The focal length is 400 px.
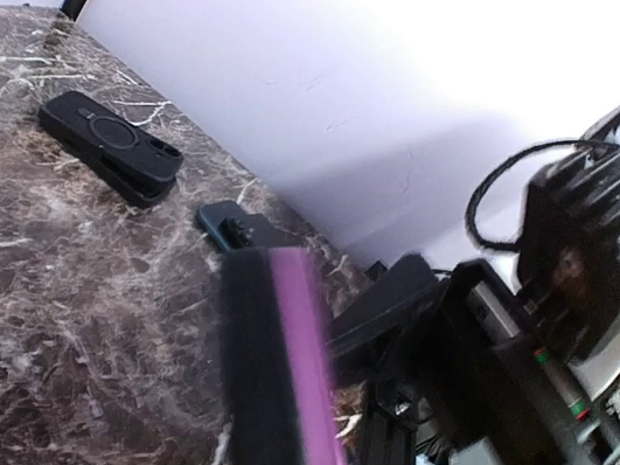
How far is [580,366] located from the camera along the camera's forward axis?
0.413 feet

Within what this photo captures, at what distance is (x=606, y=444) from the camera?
9.7cm

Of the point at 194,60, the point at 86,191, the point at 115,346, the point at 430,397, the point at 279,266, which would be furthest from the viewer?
the point at 194,60

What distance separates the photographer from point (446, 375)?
15.0cm

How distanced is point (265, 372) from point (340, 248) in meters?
0.60

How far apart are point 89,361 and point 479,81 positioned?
57.2 centimetres

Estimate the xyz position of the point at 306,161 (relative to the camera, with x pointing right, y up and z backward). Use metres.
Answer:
(-0.005, 0.110, -0.618)

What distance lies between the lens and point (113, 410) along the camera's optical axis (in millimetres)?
202

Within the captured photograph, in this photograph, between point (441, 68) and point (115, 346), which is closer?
point (115, 346)

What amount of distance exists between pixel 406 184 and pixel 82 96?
45.9 centimetres

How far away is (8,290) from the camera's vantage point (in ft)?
0.66

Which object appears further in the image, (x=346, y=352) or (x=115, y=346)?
(x=115, y=346)

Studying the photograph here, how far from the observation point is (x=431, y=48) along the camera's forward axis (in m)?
0.52

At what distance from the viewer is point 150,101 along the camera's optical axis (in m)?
0.51

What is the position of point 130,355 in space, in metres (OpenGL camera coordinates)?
(-0.119, -0.081, -0.238)

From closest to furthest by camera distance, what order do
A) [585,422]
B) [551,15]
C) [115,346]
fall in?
[585,422], [115,346], [551,15]

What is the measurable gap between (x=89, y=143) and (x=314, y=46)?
368 millimetres

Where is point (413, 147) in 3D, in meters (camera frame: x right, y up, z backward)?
(0.155, 0.126, -0.576)

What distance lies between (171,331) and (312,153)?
0.40m

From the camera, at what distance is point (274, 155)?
2.050 ft

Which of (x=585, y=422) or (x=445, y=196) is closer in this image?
(x=585, y=422)

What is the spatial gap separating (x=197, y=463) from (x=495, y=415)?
18.4 centimetres

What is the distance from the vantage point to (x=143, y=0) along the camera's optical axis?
574 millimetres
